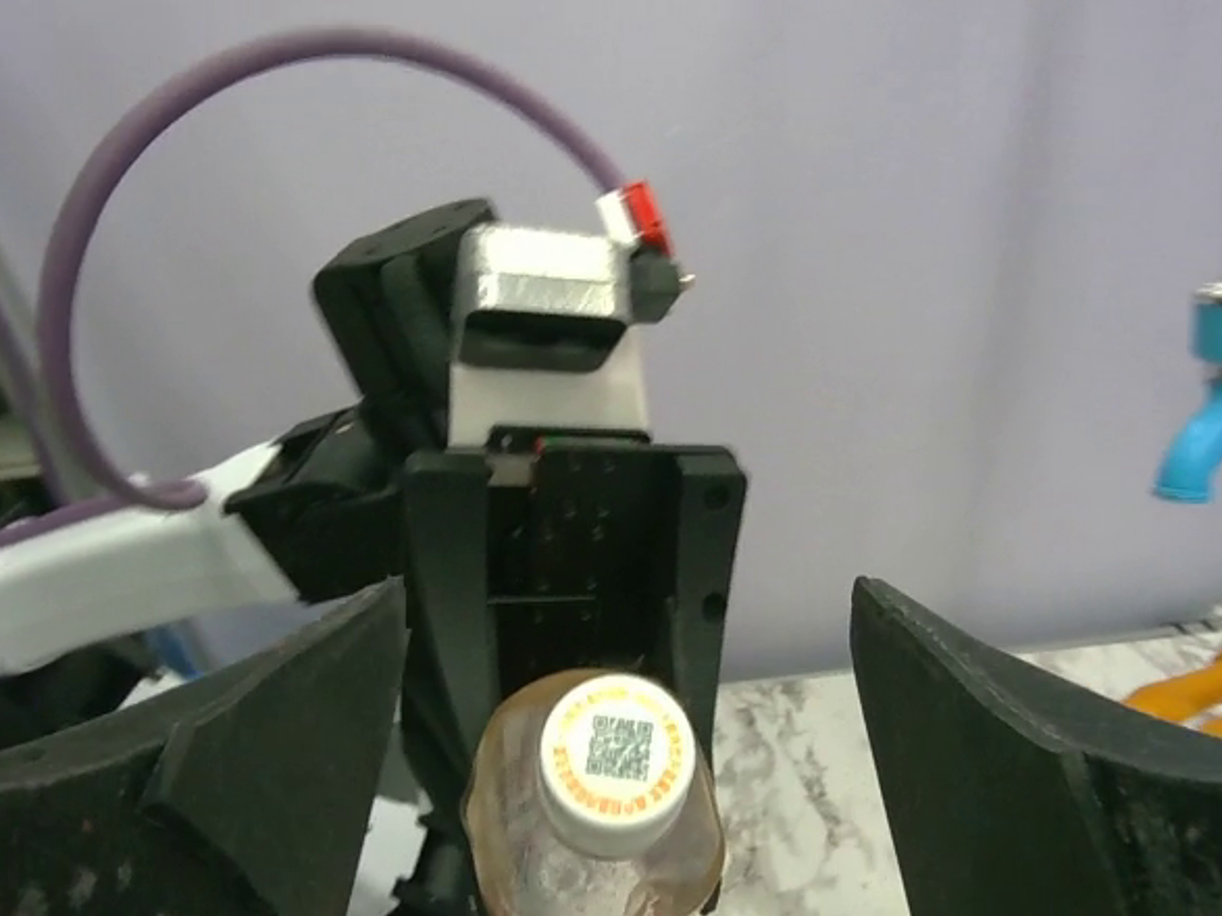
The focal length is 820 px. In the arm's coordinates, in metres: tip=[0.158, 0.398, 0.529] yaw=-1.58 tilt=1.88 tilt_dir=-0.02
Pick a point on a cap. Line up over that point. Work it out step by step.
Cap: pixel (615, 756)
Spot straight below the gripper: (634, 680)
Gap right in the image ≈ -0.003 m
Gap up in the image ≈ -0.014 m
Image right, in the arm's axes = (cos(yaw), sin(yaw)) = (cos(-1.58), sin(-1.58)) = (-0.009, -1.000)
Image up, in the arm's axes = (-sin(yaw), cos(yaw)) = (1.000, -0.009)
Move = gap right · image right + gap up · image up = -0.003 · (-0.009, -1.000) + (-0.014) · (1.000, -0.009) = (-0.014, 0.003) m
Goal = tip + move = (0.158, 0.398) + (-0.014, 0.003) = (0.144, 0.401) m
Distance to move = √((-0.014)² + 0.003²) = 0.014 m
Already lined up (within 0.02 m)? 0.014 < 0.02, so yes
